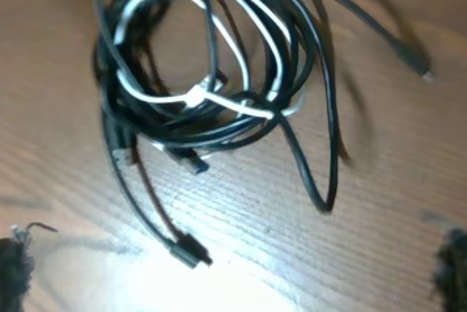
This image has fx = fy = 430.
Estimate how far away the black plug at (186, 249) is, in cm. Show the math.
Actual span ≈ 2.2 cm
Edges: (177, 240), (201, 262)
Span in the image = √((201 - 177)² + (262 - 240)²) = 33 px
Depth = focal length · actual span / span in the image = 430 · 2.2 / 33 = 28.7 cm
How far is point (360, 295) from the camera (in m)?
0.253
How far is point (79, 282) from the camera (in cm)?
31.0
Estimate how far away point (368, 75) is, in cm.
24.9
